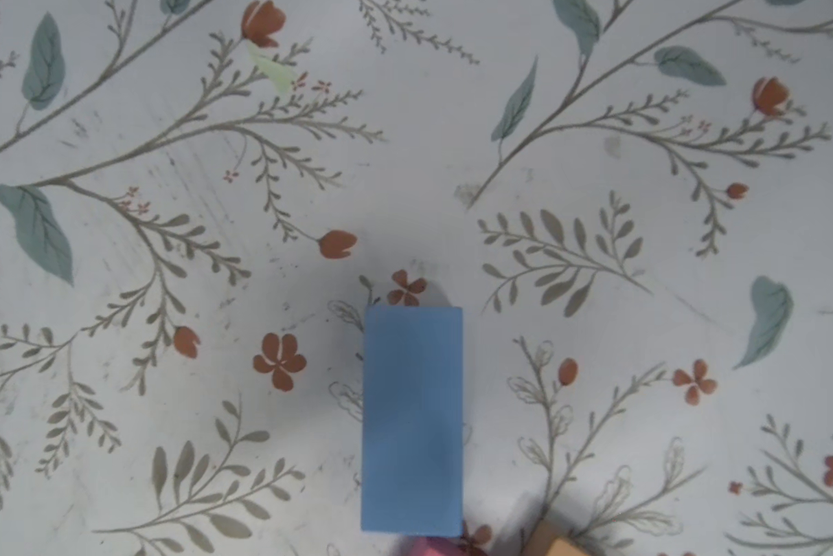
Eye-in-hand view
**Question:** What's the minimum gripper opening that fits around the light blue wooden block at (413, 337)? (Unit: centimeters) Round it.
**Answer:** About 3 cm

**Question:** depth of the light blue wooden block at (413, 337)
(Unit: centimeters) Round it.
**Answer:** About 13 cm

